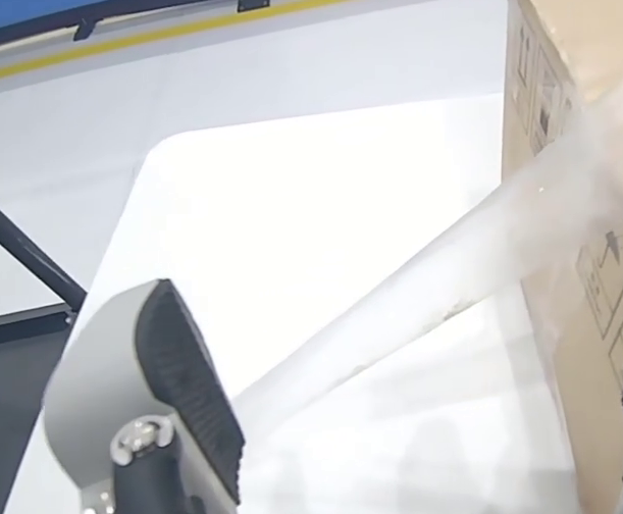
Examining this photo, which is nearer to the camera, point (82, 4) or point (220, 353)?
point (220, 353)

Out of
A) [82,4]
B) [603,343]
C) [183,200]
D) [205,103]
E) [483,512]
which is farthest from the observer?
[82,4]

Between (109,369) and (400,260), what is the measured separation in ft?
0.861

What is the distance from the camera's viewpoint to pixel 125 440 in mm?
81

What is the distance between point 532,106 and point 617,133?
88 millimetres

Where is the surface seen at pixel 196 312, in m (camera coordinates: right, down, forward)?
(-0.078, 0.039, 0.354)

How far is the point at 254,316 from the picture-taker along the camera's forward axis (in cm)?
33.8

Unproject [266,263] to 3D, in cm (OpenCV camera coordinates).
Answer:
(-3.1, 0.5, 36.5)

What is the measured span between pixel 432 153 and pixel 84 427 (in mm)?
356

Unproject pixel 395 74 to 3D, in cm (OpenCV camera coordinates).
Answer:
(27.8, -60.7, 164.1)

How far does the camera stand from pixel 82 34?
95.87 inches

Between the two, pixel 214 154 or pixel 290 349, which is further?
pixel 214 154

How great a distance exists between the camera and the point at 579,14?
6.81 inches

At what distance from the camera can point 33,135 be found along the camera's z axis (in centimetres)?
196.2

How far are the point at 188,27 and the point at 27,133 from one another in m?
0.775

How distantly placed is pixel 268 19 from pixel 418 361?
2.128m

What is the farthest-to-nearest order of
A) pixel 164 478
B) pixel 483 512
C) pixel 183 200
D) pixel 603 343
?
pixel 183 200 → pixel 483 512 → pixel 603 343 → pixel 164 478

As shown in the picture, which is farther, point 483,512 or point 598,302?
point 483,512

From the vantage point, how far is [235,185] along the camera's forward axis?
17.09 inches

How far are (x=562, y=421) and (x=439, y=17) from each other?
188.0 cm

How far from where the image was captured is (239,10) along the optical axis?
88.25 inches

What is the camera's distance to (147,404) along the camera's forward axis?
0.086 metres

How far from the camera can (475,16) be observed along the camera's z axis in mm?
1737
